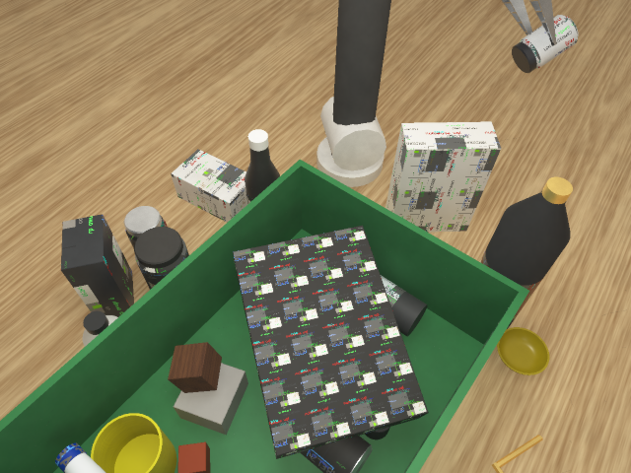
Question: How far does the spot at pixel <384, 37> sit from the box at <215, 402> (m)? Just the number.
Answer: 0.61

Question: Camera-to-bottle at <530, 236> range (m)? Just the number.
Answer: 0.63

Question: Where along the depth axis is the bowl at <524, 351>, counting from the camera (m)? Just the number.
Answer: 0.80

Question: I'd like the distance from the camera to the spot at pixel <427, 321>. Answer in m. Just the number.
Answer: 0.83

